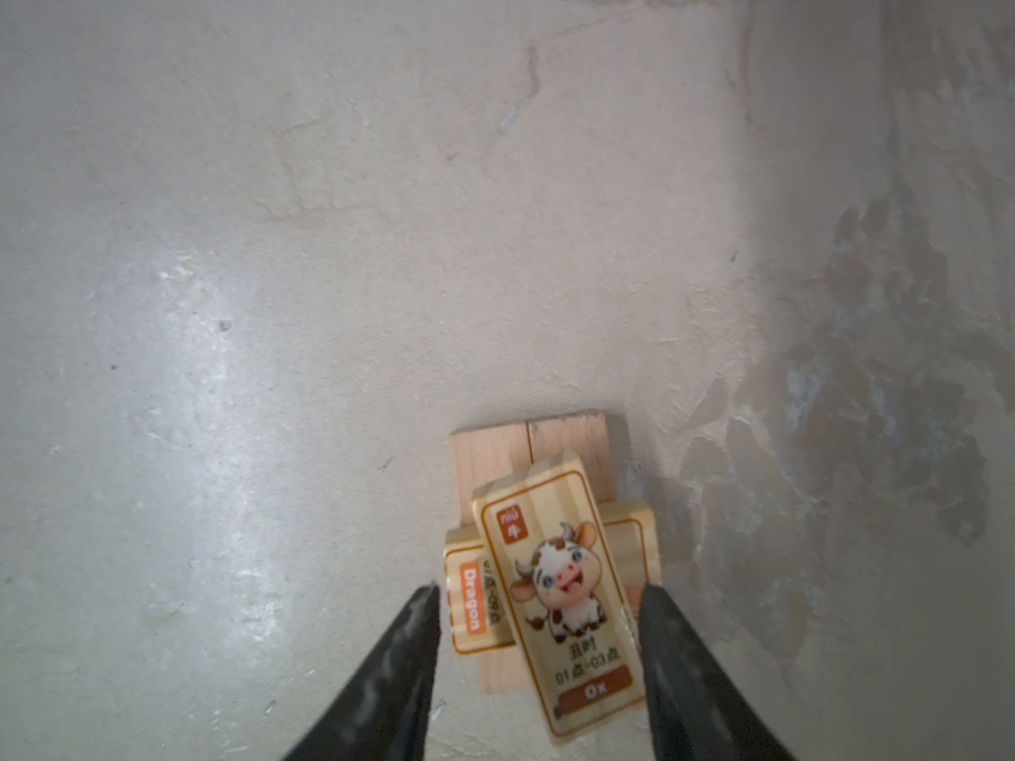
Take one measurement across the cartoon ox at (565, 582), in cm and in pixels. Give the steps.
True span ~ 2.2 cm
Opposite edges: (511, 587), (599, 579)
Apparent span = sqrt((599 - 511)**2 + (587 - 579)**2) = 88 px
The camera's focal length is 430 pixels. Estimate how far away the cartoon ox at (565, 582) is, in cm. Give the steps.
Depth = focal length * true span / apparent span = 430 * 2.2 / 88 = 10.8 cm
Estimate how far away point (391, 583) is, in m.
0.142
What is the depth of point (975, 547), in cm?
16.4
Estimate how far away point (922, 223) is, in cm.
16.5
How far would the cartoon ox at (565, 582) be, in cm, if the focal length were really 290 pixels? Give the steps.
Depth = focal length * true span / apparent span = 290 * 2.2 / 88 = 7.2 cm
